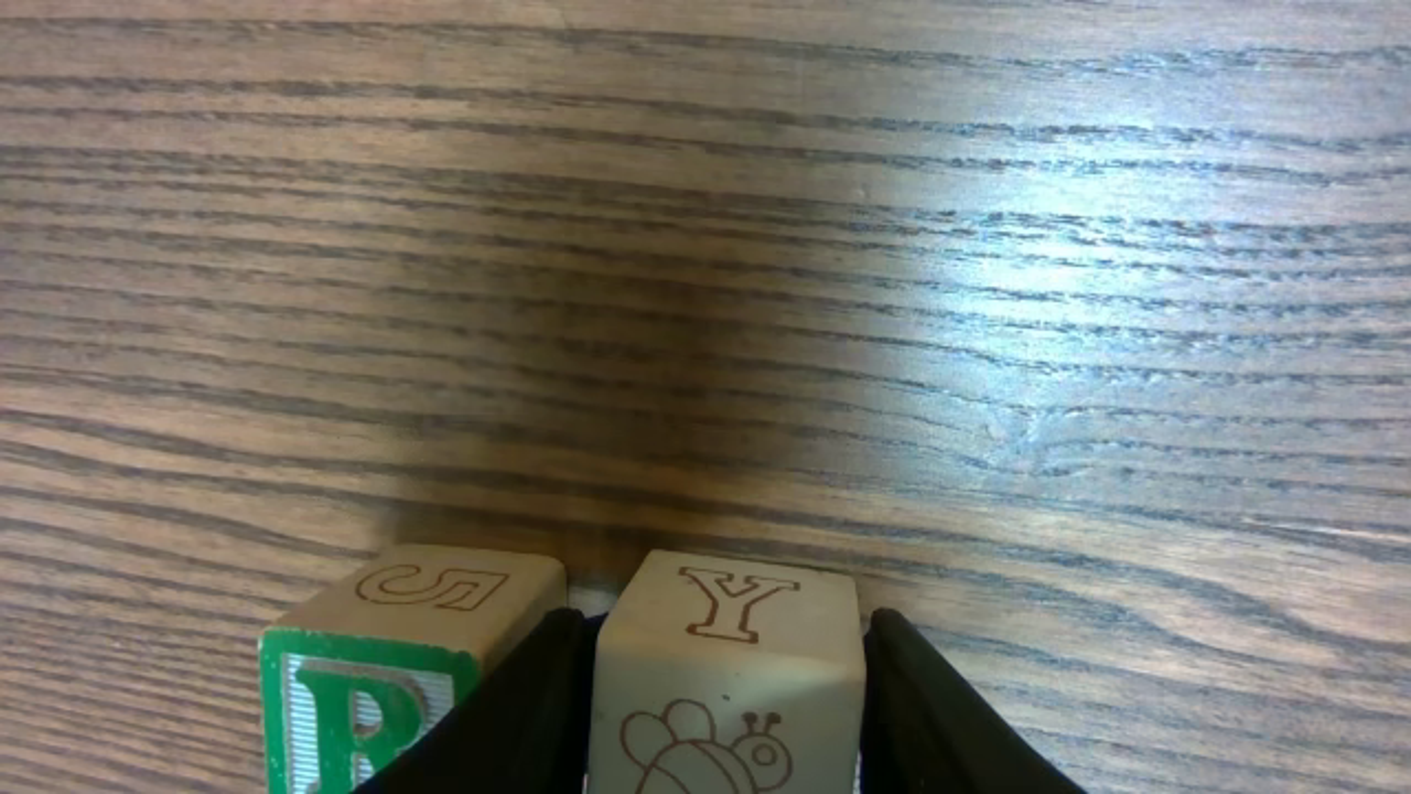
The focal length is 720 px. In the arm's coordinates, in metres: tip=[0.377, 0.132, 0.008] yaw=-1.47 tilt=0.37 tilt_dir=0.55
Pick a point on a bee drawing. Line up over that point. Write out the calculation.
Bee drawing: at (752, 757)
Where the gripper would land: (700, 651)
Offset right in the picture ≈ 0.009 m
Offset up in the picture ≈ -0.003 m
Picture right, in the arm's axes = (cos(yaw), sin(yaw)) = (cos(-1.47), sin(-1.47)) = (0.101, -0.995)
Picture up, in the arm's axes = (-sin(yaw), cos(yaw)) = (0.995, 0.101)
Move = offset right × picture right + offset up × picture up = 0.009 × (0.101, -0.995) + (-0.003) × (0.995, 0.101) = (-0.002, -0.009) m
Goal = tip + move = (0.377, 0.132) + (-0.002, -0.009) = (0.375, 0.123) m
Length of the move = √((-0.002)² + (-0.009)²) = 0.009 m
Lined up to begin with (within 0.02 m)? 0.009 < 0.02, so yes
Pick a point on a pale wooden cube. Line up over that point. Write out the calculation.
Pale wooden cube: at (733, 671)
Where the gripper would land: (700, 651)
Offset right in the picture ≈ 0.007 m
Offset up in the picture ≈ 0.006 m (as if seen from straight overhead; perspective puts the point's pixel below the landing spot)
Picture right, in the arm's axes = (cos(yaw), sin(yaw)) = (cos(-1.47), sin(-1.47)) = (0.101, -0.995)
Picture up, in the arm's axes = (-sin(yaw), cos(yaw)) = (0.995, 0.101)
Move = offset right × picture right + offset up × picture up = 0.007 × (0.101, -0.995) + 0.006 × (0.995, 0.101) = (0.007, -0.006) m
Goal = tip + move = (0.377, 0.132) + (0.007, -0.006) = (0.384, 0.126) m
Length of the move = √(0.007² + (-0.006)²) = 0.009 m
Lined up to begin with (within 0.02 m)? 0.009 < 0.02, so yes
